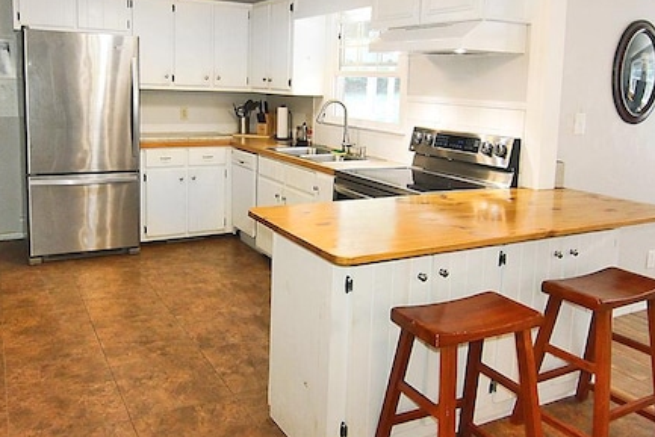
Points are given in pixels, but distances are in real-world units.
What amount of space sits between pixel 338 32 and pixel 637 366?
303 centimetres

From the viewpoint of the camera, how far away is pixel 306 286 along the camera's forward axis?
2164 millimetres

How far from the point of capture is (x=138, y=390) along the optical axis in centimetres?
269

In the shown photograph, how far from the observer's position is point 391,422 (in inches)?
84.9

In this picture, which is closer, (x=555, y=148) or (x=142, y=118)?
(x=555, y=148)

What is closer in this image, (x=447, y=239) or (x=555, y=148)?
(x=447, y=239)

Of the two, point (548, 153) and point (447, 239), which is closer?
point (447, 239)

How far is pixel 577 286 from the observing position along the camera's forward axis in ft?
7.79

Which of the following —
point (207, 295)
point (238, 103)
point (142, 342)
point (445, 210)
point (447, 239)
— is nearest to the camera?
point (447, 239)

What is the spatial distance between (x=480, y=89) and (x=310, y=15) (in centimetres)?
164

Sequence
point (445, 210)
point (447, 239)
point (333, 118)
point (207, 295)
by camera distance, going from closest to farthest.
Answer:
point (447, 239)
point (445, 210)
point (207, 295)
point (333, 118)

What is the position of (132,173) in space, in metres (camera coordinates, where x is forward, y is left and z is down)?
(4.58, 1.49, -0.35)

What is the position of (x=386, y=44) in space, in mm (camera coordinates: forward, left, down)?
(3469, -331, -985)

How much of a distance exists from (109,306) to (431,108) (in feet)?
7.55

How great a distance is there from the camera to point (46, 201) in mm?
4307

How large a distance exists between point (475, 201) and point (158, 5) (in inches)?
132

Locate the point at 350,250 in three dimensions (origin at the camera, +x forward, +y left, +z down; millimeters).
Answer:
(1963, -69, 98)

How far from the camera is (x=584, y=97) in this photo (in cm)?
346

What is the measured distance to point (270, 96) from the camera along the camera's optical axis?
5832 mm

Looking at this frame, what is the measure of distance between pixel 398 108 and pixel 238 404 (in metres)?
2.38

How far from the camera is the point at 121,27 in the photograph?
4.76 meters

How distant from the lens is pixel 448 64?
366 centimetres

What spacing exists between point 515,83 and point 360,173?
0.96m
